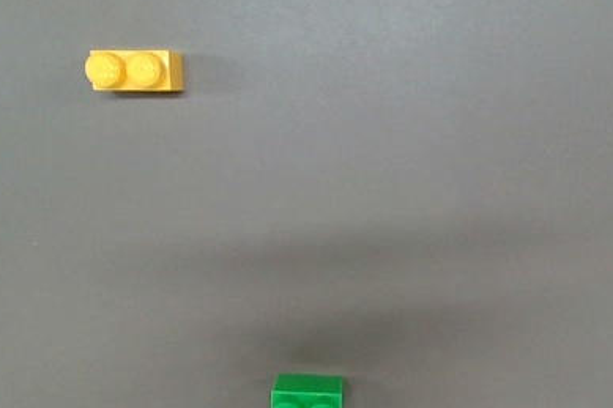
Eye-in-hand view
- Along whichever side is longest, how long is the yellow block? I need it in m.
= 0.072
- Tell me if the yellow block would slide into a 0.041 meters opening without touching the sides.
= yep
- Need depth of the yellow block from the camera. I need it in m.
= 0.467
